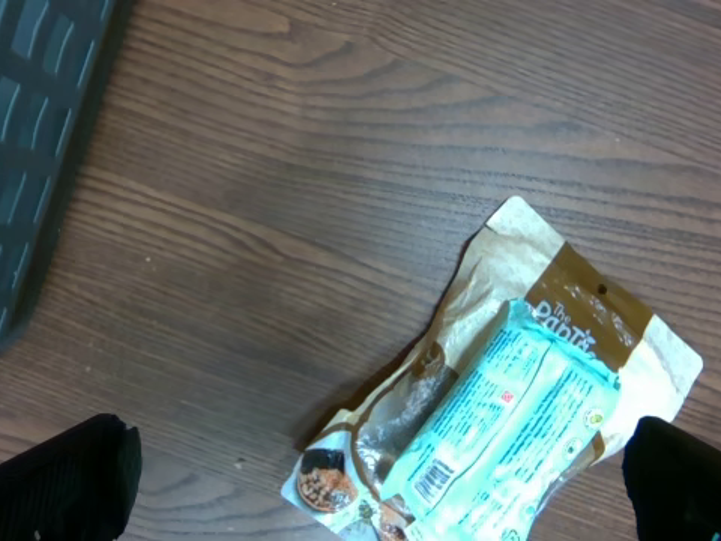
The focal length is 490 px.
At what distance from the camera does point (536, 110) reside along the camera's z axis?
295mm

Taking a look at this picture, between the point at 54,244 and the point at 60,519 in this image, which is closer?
the point at 60,519

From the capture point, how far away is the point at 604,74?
294 millimetres

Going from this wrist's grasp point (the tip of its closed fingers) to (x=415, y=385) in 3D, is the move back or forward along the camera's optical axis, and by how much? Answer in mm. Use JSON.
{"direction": "forward", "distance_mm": 183}

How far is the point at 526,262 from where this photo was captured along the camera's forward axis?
0.28 metres

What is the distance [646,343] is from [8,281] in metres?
0.35

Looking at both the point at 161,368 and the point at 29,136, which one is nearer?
the point at 29,136

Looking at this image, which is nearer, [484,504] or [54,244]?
[484,504]

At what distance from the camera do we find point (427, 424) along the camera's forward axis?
0.855 ft

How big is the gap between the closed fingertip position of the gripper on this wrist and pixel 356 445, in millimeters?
201

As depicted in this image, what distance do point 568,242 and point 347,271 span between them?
0.14 metres

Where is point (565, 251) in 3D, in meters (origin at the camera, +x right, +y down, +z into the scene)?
(0.125, -0.011, 0.295)

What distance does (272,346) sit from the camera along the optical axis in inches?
11.92

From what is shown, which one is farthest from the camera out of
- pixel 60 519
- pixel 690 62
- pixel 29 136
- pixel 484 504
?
pixel 690 62

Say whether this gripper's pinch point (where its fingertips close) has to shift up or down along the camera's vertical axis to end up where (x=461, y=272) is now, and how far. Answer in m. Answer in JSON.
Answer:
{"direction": "up", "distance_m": 0.033}

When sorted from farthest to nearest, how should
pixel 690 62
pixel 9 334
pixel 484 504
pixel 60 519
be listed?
1. pixel 690 62
2. pixel 9 334
3. pixel 484 504
4. pixel 60 519

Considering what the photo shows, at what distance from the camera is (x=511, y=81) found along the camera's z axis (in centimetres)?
29.4

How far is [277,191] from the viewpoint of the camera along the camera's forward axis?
0.30m

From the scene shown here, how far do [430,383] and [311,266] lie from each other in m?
0.10

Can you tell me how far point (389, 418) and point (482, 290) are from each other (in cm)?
9.1

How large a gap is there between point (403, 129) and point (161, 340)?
7.75 inches

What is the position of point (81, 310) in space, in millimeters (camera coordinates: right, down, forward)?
(-172, 25, 301)

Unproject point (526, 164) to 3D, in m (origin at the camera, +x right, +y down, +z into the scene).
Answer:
(0.101, -0.065, 0.297)

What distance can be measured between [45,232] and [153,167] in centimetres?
7.0

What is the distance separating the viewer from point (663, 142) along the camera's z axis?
0.30 m

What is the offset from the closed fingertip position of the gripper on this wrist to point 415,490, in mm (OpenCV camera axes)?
(29, 83, 163)

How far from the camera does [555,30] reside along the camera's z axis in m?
0.29
